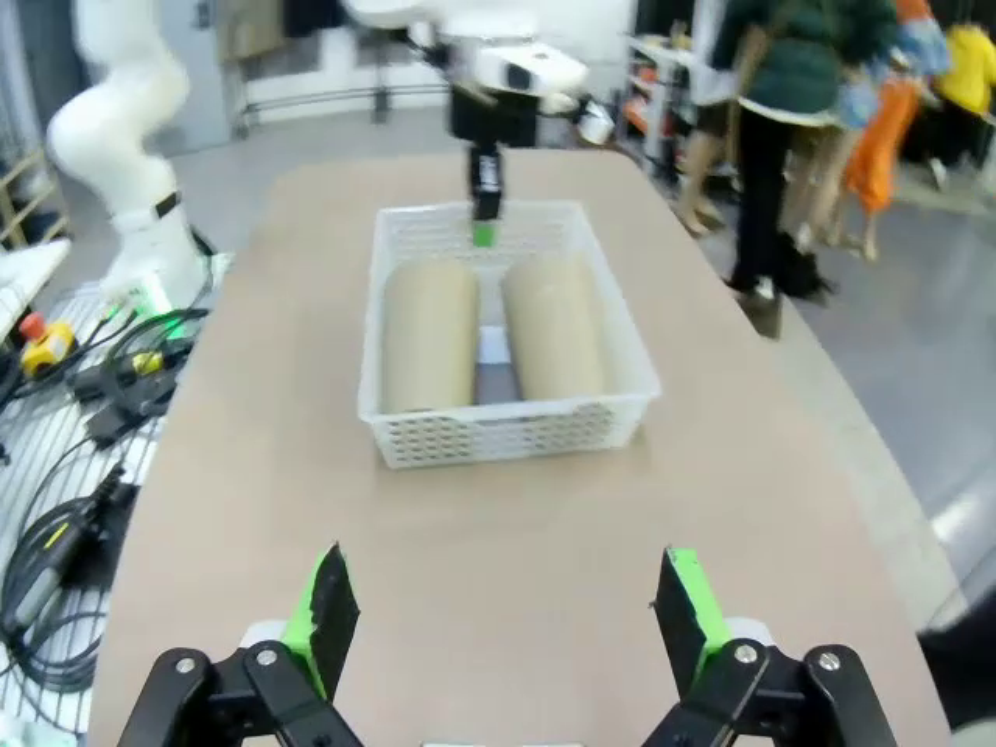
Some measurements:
<question>In this image, is the white basket near 582,424 narrower than 10 cm? Answer yes or no.</question>
<answer>no</answer>
